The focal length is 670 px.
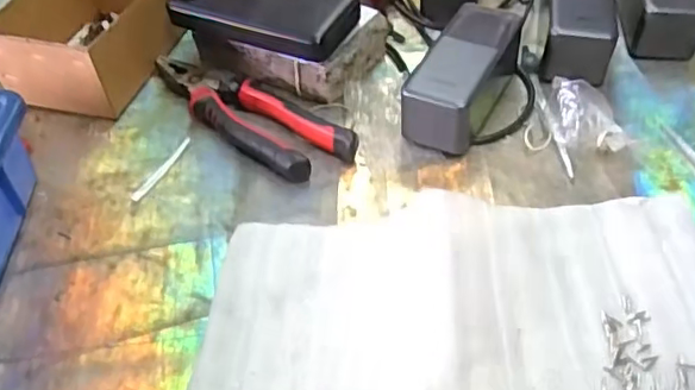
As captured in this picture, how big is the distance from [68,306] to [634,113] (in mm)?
445

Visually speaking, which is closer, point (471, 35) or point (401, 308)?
point (401, 308)

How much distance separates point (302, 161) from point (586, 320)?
0.22 meters

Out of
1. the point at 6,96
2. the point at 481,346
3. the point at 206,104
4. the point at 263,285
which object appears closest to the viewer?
the point at 481,346

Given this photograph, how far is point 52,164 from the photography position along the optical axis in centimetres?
53.6

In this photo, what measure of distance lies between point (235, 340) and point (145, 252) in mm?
102

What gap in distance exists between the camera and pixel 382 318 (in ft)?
1.33

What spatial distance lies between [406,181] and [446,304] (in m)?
0.13

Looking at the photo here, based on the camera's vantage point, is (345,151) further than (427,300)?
Yes

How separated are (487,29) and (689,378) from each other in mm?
293

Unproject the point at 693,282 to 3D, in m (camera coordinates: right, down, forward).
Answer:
(0.217, 0.055, 0.420)

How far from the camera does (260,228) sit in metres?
0.46

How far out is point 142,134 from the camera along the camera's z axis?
1.797 feet

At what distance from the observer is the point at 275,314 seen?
42.1 cm

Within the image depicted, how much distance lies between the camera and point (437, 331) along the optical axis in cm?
39.3

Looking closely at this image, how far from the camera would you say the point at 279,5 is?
0.54 meters

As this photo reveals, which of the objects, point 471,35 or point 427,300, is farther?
point 471,35

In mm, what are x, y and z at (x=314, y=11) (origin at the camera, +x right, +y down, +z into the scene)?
(-26, -146, 531)

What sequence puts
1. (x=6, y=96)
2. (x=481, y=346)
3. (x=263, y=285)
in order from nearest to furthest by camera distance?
(x=481, y=346)
(x=263, y=285)
(x=6, y=96)

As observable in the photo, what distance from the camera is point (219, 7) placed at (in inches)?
21.79

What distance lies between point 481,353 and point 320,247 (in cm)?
12.5

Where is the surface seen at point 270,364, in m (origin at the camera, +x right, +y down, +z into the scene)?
(-0.046, 0.101, 0.399)

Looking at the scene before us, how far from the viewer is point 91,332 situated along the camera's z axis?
1.403 ft
